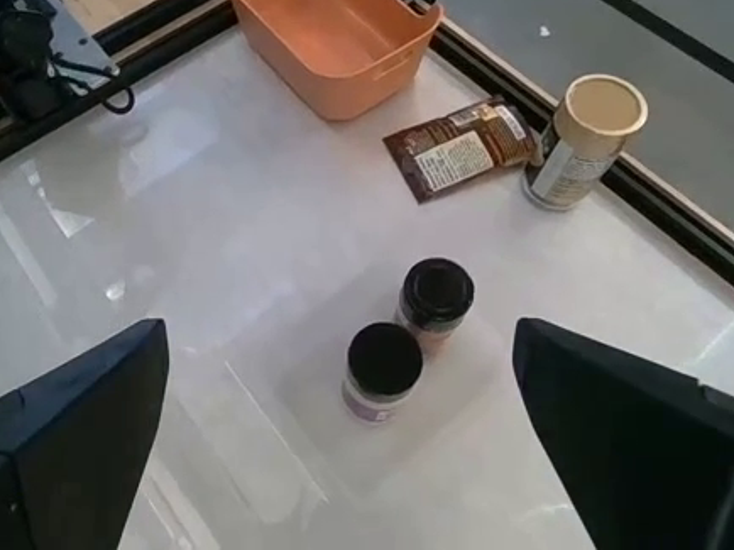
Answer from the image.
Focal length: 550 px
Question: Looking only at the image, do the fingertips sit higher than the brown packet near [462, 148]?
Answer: No.

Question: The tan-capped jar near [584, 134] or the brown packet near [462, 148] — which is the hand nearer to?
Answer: The fingertips lie closer to one of the tan-capped jar near [584, 134] and the brown packet near [462, 148]: the tan-capped jar.

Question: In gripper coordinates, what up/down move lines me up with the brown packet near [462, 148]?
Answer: For the arm to point straight at the brown packet near [462, 148], its up/down shift in the tool frame is 3.8 cm down.

